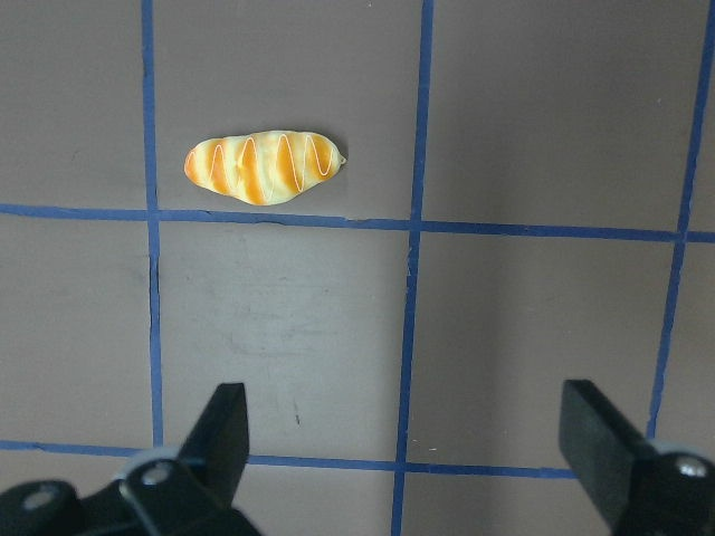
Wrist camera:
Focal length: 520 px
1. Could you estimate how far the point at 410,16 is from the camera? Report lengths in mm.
Around 442 mm.
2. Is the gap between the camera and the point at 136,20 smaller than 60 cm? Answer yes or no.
Yes.
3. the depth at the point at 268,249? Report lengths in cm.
Around 47.8 cm.
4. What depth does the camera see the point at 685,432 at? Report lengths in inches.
Around 19.7 in.
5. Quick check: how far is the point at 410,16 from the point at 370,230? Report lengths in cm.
Around 18.5 cm.
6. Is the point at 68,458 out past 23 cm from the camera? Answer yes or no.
Yes.
